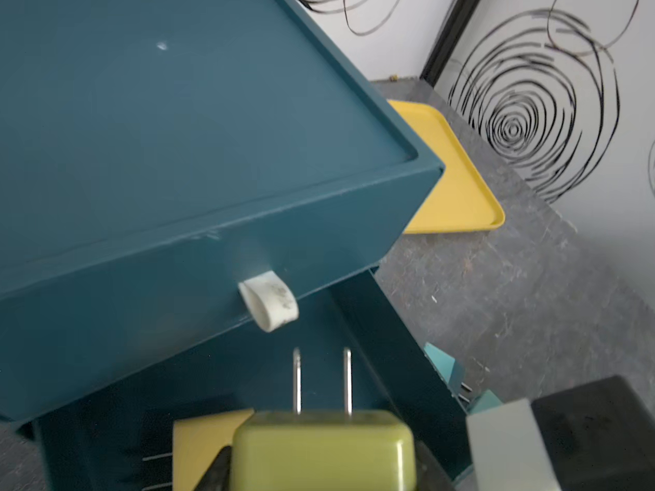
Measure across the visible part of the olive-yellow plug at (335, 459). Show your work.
Actual span: about 4.0 cm
Edges: (232, 459), (414, 459)
Span in pixels = 414 - 232 = 182 px
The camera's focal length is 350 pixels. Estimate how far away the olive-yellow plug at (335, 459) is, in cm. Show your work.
Distance from the camera = focal length * actual span / span in pixels = 350 * 4.0 / 182 = 7.7 cm
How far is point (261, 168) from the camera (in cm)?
12.9
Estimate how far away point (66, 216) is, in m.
0.097
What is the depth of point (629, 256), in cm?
57.3
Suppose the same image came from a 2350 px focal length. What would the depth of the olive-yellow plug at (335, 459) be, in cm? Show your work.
Distance from the camera = focal length * actual span / span in pixels = 2350 * 4.0 / 182 = 51.6 cm
